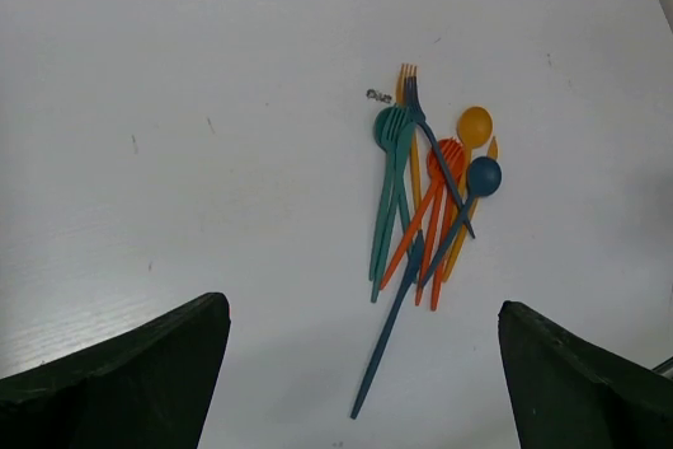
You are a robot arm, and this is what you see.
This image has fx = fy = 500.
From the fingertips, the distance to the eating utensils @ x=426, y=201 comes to 35.7 centimeters.
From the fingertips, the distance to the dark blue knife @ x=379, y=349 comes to 31.3 centimeters.
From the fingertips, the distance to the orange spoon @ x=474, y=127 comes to 43.5 centimeters.
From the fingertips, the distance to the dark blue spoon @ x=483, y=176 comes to 40.4 centimeters.
